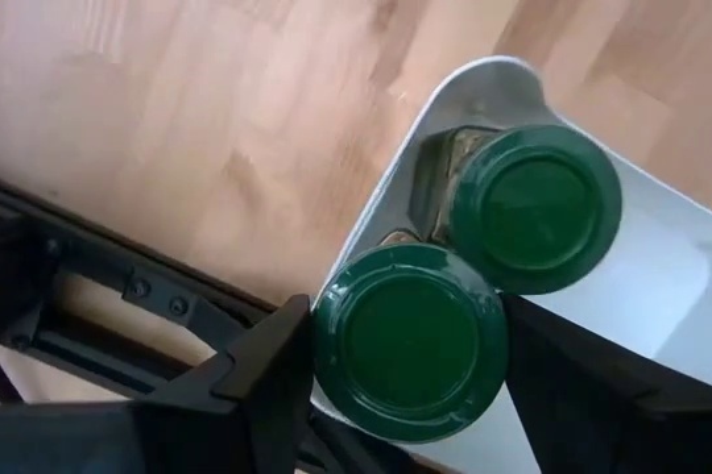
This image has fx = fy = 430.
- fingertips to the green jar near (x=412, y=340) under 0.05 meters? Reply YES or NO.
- YES
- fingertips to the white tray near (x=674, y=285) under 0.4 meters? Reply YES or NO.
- YES
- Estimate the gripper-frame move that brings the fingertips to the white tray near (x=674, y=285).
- 0.161 meters right / 0.046 meters down / 0.113 meters forward
